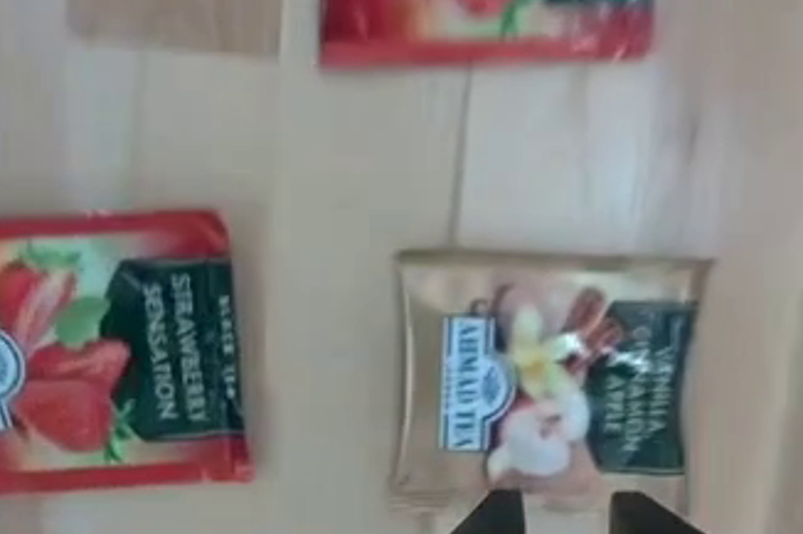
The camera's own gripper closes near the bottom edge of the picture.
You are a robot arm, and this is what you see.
Check whether the red sachet at pixel column 70, row 313 sits less than 24 centimetres away from the jaw tips.
Answer: Yes.
Please find the distance between the tea packet at pixel column 550, row 338 and the gripper's fingertips. (Unit: cm) Tell me briefly.
Answer: 9.3 centimetres from the fingertips.
